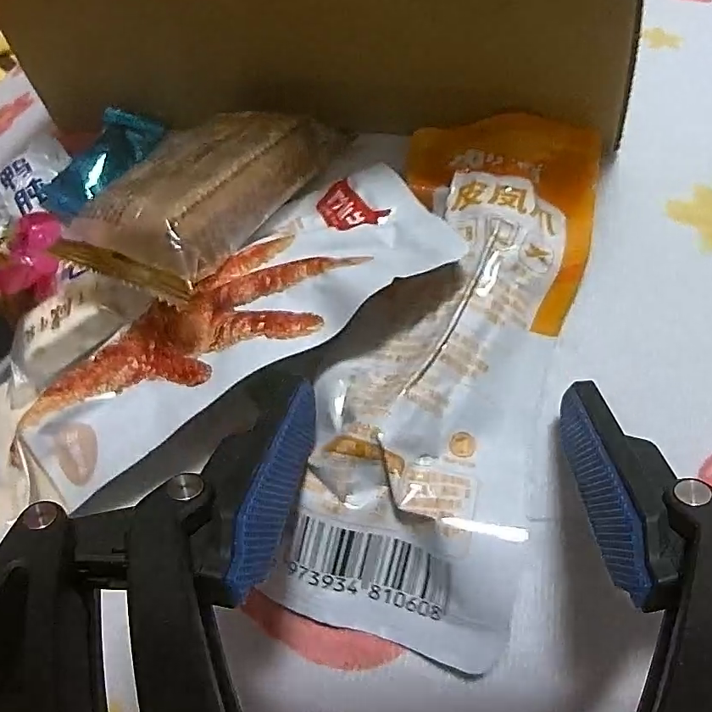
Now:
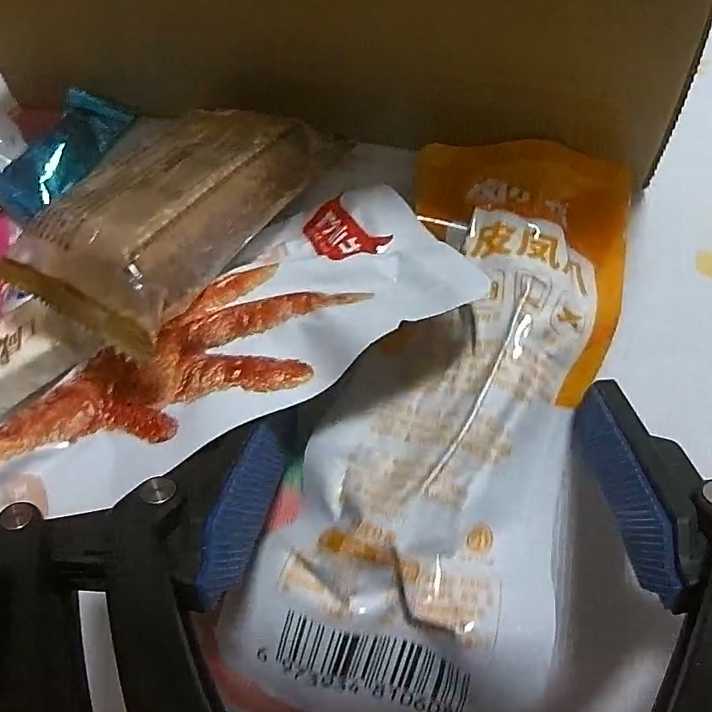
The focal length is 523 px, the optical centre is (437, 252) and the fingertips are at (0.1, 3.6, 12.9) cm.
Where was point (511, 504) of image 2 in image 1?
[491, 416]
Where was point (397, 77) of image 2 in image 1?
[385, 72]
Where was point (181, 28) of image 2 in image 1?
[201, 46]
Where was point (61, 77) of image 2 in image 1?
[97, 96]
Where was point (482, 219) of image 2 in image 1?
[461, 180]
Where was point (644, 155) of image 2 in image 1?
[608, 118]
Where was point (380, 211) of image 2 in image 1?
[379, 188]
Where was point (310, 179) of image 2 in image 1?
[319, 166]
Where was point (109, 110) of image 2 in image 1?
[142, 123]
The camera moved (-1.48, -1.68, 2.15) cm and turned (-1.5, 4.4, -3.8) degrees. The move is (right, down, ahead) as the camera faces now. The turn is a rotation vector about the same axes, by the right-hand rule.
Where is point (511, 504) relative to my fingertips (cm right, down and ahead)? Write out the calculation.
Same point in image 1: (491, 416)
Lens distortion: too large to triangulate
Estimated depth ≈ 10.5 cm
Right of the camera ≈ 1.6 cm
Down from the camera ≈ 5.6 cm
From the fingertips = (right, down, depth) - fingertips = (1.6, 5.6, 10.5) - (0.1, 3.6, 12.9) = (1.5, 2.0, -2.4) cm
Between the fingers? maybe
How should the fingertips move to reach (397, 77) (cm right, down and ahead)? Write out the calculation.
Same point in image 1: (385, 72)
Lens distortion: small
With the camera's turn undone = (385, 72) rotated by (1.5, -4.4, 3.8) degrees = (356, 50)
Parallax in x = 356 - 397 = -41 px
Pixels from centre = 356 - 437 = -81 px
Depth = (focal length × move right - pixels from centre × move ahead) / parallax = (523 × (-1.48) - (-81) × 2.15) / (-41) = (-774.04 - (-174.15)) / (-41) = -599.89 / (-41) = 14.6 cm
Right of the camera ≈ -1.2 cm
Down from the camera ≈ -5.1 cm
From the fingertips = (right, down, depth) - fingertips = (-1.2, -5.1, 14.6) - (0.1, 3.6, 12.9) = (-1.3, -8.7, 1.7) cm
Between the fingers? no
